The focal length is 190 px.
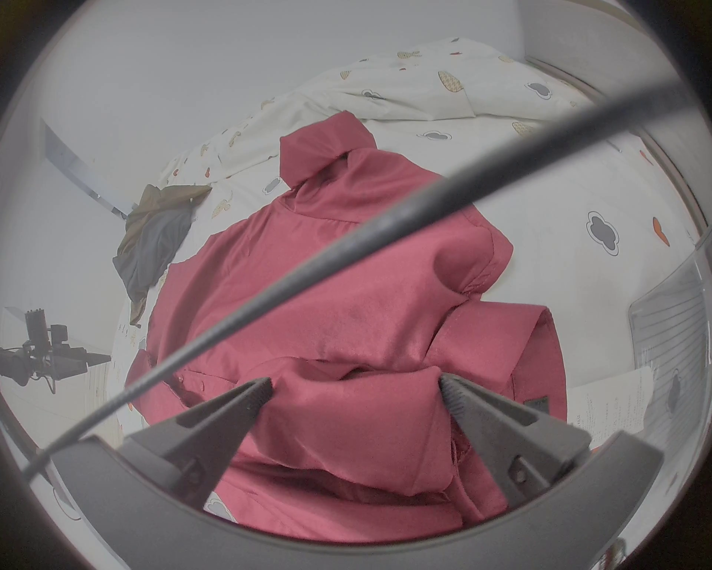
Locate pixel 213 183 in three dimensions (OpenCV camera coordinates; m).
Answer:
(-0.499, -0.357, 0.527)

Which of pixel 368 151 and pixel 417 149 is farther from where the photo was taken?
pixel 417 149

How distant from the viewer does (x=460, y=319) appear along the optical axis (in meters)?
0.108

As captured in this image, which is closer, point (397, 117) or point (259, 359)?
point (259, 359)

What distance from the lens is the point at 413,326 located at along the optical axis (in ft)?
0.364

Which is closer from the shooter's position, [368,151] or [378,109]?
[368,151]

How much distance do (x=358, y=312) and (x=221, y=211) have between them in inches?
17.31

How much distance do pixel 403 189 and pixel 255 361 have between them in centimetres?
21.2

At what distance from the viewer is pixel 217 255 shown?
0.234 meters

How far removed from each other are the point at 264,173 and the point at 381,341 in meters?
0.427

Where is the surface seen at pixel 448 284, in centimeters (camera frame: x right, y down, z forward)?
(5.5, 0.0, 10.6)

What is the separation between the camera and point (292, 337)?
145mm

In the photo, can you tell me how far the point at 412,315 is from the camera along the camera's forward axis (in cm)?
10.8

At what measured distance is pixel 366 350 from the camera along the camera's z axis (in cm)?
11.5

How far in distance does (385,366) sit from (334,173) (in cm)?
19.3

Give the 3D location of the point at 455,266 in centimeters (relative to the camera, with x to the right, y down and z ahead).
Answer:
(5.8, -1.1, 10.3)

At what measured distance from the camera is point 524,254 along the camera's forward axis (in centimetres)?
12.4

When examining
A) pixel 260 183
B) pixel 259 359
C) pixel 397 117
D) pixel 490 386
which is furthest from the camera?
pixel 260 183

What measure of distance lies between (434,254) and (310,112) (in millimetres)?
419

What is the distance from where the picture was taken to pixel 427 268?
0.095 metres

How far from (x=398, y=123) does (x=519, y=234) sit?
27.2 cm

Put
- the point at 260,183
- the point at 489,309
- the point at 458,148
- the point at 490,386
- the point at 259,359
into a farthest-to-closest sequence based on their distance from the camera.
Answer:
the point at 260,183 → the point at 458,148 → the point at 259,359 → the point at 489,309 → the point at 490,386

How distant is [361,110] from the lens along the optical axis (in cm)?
27.1
